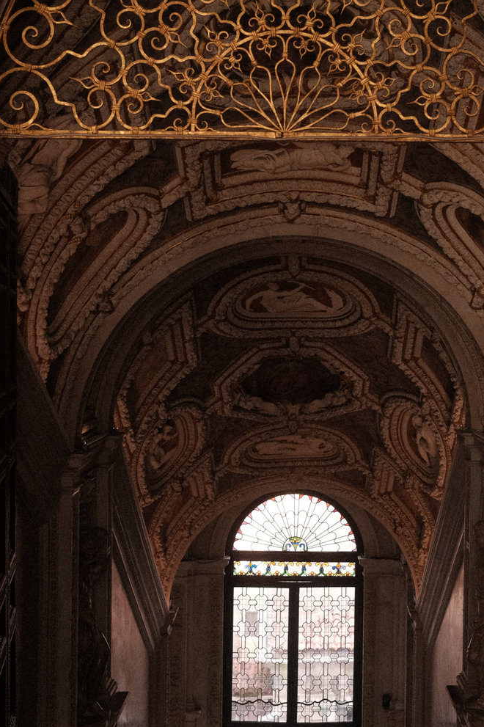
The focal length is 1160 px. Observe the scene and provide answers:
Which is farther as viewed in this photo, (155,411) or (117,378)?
(155,411)

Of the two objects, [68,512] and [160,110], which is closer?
[160,110]

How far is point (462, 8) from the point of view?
6604 mm

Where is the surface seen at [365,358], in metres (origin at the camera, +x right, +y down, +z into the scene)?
(1.48, -0.06, 13.89)

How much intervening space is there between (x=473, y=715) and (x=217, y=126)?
19.7 feet

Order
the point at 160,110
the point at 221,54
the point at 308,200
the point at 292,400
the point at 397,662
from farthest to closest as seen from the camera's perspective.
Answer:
the point at 397,662 > the point at 292,400 > the point at 308,200 > the point at 160,110 > the point at 221,54

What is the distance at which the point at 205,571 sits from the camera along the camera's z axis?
63.8 feet

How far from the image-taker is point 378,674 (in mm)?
19303

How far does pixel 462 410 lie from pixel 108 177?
5362 millimetres

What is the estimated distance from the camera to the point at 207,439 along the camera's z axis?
51.5 feet

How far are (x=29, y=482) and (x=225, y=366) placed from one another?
5320mm

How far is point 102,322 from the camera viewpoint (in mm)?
10198

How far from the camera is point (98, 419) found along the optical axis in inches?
437

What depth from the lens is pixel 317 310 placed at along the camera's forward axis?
13021mm

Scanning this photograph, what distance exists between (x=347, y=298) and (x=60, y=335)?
13.2ft

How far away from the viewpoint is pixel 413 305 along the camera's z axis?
11419 mm

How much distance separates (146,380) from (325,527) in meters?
8.05

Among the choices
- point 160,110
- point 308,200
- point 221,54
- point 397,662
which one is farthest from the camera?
point 397,662

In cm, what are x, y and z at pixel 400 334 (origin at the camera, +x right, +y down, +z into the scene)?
(172, -31, 1255)

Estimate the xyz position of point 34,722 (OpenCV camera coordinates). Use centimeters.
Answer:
(-173, 299, 982)

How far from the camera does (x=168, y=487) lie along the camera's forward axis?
1559cm

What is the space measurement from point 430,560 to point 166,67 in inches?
377

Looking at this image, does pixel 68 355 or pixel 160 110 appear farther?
pixel 68 355
